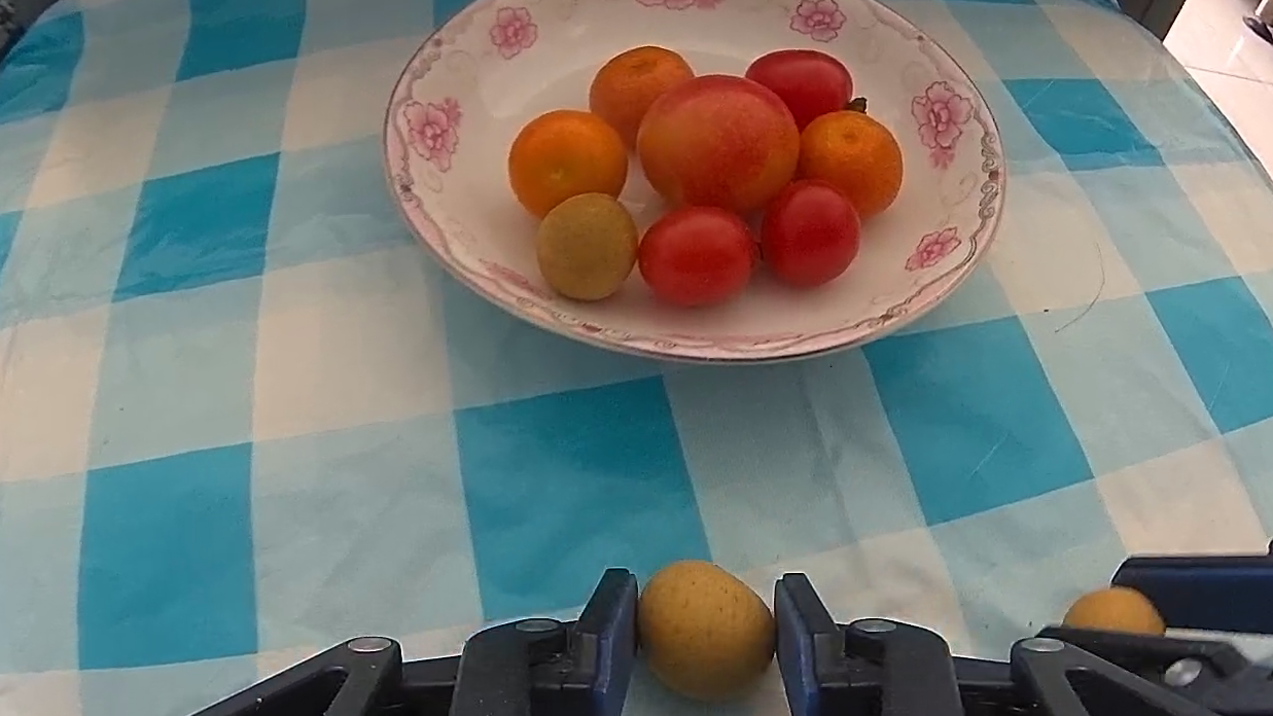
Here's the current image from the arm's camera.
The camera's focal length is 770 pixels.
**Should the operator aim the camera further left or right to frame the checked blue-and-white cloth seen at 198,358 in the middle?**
left

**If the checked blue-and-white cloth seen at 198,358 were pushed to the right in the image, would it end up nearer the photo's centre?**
yes

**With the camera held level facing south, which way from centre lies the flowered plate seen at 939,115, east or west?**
west

